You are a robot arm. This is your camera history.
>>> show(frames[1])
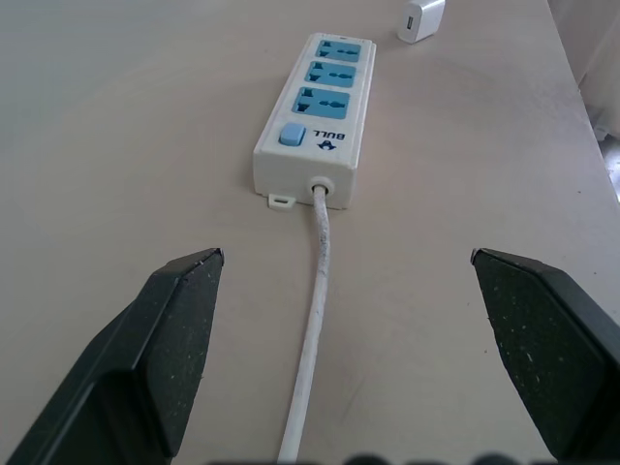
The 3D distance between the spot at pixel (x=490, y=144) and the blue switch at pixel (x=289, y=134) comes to 16.3 centimeters.
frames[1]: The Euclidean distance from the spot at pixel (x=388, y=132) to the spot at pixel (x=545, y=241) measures 12.9 centimeters.
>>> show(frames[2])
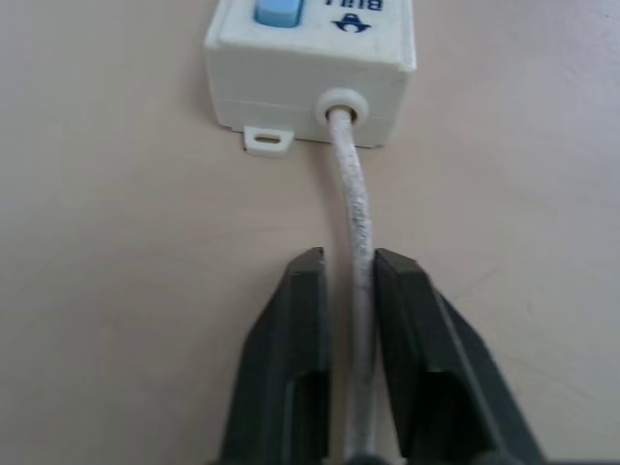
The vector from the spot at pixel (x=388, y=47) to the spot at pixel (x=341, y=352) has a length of 8.0 centimeters.
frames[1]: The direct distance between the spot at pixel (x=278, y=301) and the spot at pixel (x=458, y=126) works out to 20.8 centimeters.
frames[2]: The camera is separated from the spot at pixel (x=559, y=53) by 16.2 centimeters.
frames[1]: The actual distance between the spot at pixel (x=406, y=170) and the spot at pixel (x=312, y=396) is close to 16.2 centimeters.
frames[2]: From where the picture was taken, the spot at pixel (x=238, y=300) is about 9.9 centimeters away.
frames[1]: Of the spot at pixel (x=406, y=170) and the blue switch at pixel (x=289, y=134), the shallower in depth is the blue switch at pixel (x=289, y=134).
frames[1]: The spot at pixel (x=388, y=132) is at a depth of 28.4 centimeters.
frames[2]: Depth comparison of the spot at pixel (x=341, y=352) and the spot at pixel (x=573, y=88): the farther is the spot at pixel (x=573, y=88).
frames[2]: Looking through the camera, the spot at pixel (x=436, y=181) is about 12.2 centimeters away.
